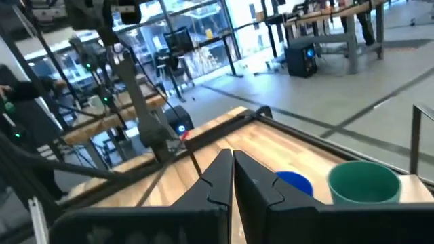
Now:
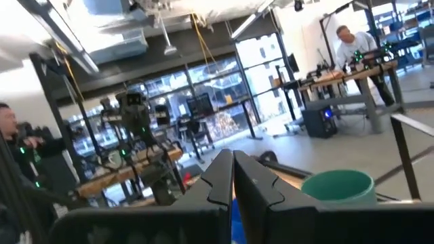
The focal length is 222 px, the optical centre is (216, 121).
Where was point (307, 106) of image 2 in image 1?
[290, 44]
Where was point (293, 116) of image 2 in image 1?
[274, 53]
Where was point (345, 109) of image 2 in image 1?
[326, 47]
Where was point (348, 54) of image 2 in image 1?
out of view
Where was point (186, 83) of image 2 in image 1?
[161, 13]
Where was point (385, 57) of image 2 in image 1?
out of view
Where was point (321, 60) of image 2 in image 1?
out of view
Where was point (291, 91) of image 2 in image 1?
[274, 25]
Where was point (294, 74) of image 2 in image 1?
[279, 6]
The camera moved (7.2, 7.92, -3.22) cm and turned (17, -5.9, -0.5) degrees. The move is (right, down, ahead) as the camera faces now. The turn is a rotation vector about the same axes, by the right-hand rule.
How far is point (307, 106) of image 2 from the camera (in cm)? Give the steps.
In image 1: (290, 44)
Lens distortion: small
With the camera's turn undone = (290, 44) rotated by (-17, 5.9, 0.5) degrees = (312, 112)
Disparity in y = 112 - 106 = 6 px, too small to triangulate
Depth by eye ~ 371.1 cm
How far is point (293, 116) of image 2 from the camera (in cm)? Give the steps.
In image 1: (274, 53)
Lens distortion: small
With the camera's turn undone = (274, 53) rotated by (-17, 5.9, 0.5) degrees = (296, 120)
Disparity in y = 120 - 116 = 4 px, too small to triangulate
Depth by eye ~ 471.3 cm
